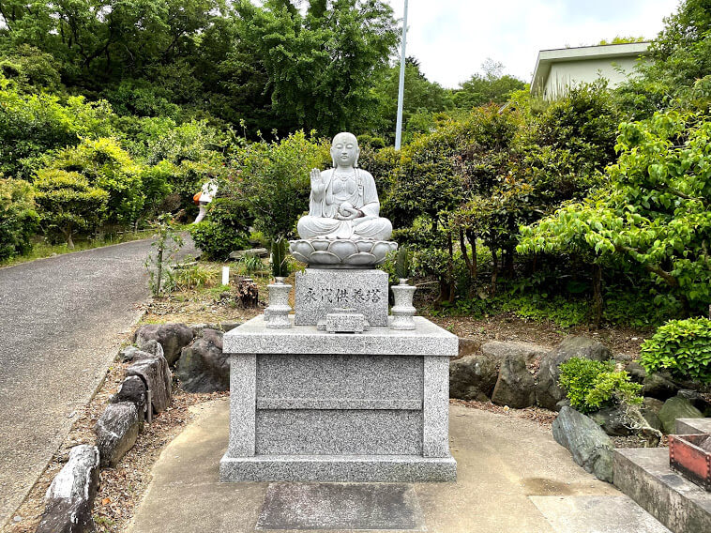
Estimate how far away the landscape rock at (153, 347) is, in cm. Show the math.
Edge pixels: (140, 346), (164, 357)
Physical size ~ 31.1 cm
Apparent size = sqrt((164 - 140)**2 + (357 - 346)**2) = 26 px
Focal length ~ 480 px
Depth = focal length * physical size / apparent size = 480 * 31.1 / 26 = 574.2 cm
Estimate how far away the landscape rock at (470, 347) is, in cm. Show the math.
Edge pixels: (458, 344), (481, 344)
Physical size ~ 30.7 cm
Apparent size = 481 - 458 = 23 px
Depth = focal length * physical size / apparent size = 480 * 30.7 / 23 = 640.7 cm
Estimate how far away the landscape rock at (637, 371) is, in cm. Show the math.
Edge pixels: (627, 364), (643, 380)
Physical size ~ 25.6 cm
Apparent size = sqrt((643 - 627)**2 + (380 - 364)**2) = 23 px
Depth = focal length * physical size / apparent size = 480 * 25.6 / 23 = 534.3 cm
